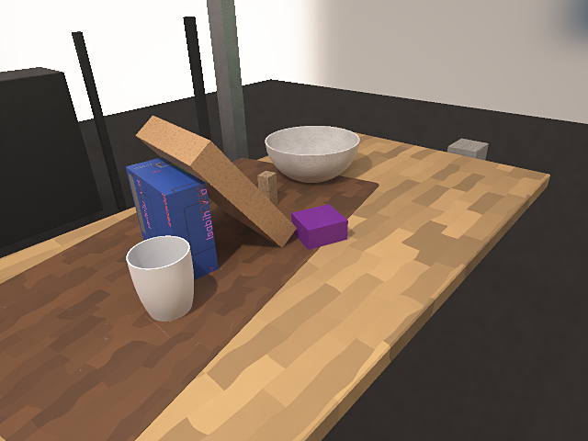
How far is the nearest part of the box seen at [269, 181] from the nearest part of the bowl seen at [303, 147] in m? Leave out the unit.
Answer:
0.055
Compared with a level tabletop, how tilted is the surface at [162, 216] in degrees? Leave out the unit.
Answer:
90
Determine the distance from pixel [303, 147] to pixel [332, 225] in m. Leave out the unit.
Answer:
0.344
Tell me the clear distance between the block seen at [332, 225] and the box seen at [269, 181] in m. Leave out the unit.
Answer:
0.086
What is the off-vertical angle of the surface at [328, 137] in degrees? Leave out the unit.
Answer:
17
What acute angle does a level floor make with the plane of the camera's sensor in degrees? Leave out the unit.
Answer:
61
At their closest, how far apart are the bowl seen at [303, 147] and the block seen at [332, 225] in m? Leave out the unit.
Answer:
0.115
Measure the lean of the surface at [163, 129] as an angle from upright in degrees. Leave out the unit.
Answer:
53
